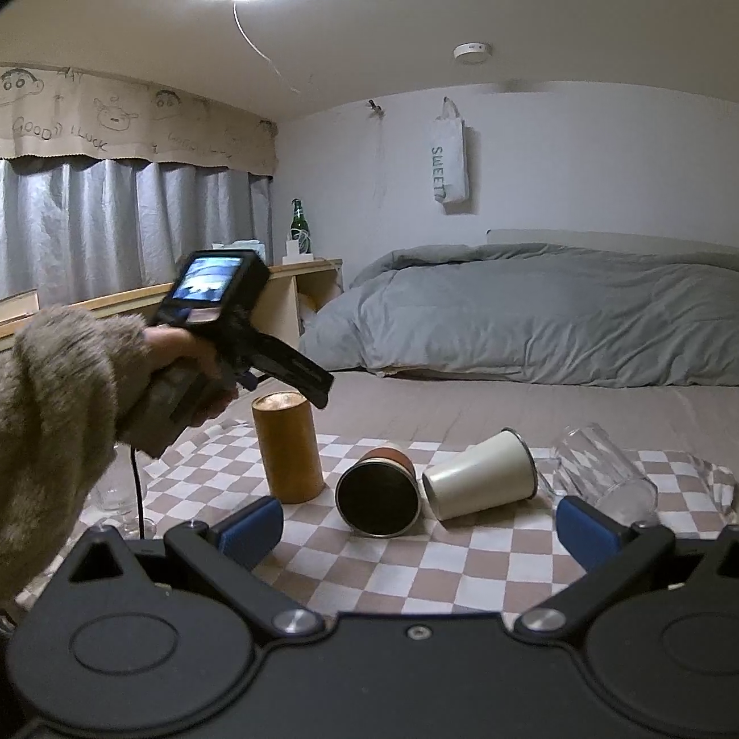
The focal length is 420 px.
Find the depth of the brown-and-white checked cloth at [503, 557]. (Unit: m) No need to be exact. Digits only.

0.37

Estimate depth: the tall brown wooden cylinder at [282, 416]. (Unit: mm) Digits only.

452

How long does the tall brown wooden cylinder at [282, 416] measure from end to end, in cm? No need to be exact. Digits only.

13

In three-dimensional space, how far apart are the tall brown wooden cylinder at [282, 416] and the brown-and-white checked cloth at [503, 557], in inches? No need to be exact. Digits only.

11

